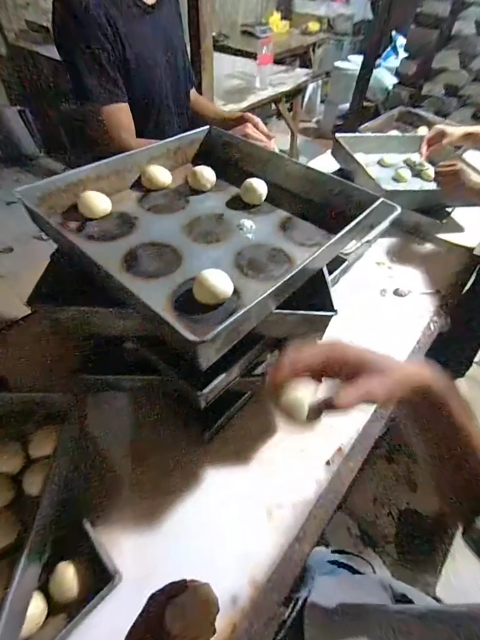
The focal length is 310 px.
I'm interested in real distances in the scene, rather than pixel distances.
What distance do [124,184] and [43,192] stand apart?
155mm

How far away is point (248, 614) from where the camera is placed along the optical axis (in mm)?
416

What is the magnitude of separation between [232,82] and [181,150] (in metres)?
2.298

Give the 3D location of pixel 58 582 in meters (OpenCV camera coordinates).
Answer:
(-0.237, 0.343, 0.402)

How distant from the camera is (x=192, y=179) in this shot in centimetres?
57.9

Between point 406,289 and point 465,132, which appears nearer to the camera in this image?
point 406,289

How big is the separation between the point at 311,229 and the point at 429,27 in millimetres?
1909

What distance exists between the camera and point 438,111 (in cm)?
178.2

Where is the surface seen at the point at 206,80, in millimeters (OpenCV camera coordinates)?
(-164, -1186, 1526)

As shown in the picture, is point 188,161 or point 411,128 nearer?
point 188,161

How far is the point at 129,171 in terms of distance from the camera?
2.029 feet

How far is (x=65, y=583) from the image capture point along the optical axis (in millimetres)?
401

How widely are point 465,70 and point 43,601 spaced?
2476 millimetres

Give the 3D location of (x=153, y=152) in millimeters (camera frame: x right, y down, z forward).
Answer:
(-169, -324, 597)

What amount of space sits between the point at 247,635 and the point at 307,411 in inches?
14.72

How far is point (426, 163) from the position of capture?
1076 mm

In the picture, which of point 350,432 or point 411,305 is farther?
point 411,305

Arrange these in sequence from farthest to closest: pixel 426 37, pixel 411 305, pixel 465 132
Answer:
pixel 426 37, pixel 465 132, pixel 411 305

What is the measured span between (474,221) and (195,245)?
3.332ft

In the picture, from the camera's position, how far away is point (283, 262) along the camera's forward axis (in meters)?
0.466

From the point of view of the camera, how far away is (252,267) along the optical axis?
18.02 inches

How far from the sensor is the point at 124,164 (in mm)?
626

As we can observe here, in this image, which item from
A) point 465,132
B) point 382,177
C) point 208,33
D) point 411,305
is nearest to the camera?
point 411,305
